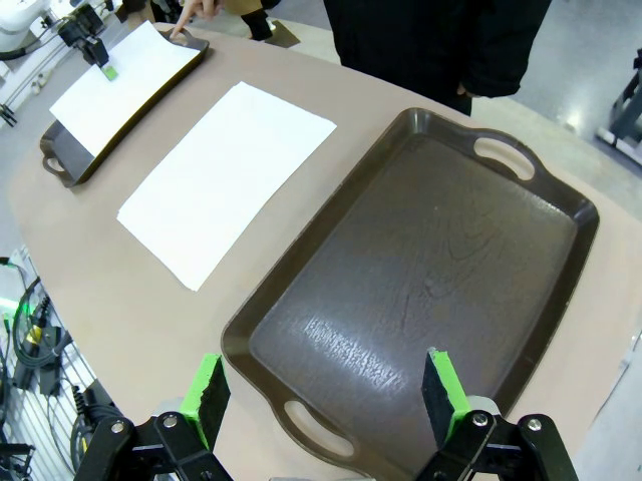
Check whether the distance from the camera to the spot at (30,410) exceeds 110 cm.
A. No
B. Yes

A

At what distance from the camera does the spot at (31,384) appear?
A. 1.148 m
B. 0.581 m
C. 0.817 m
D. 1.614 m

B

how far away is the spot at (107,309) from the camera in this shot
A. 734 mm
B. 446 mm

B

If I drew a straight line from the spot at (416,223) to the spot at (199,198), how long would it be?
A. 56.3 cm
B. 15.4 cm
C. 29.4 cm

C

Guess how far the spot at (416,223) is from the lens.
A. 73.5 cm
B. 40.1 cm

B

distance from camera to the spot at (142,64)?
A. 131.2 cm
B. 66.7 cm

B

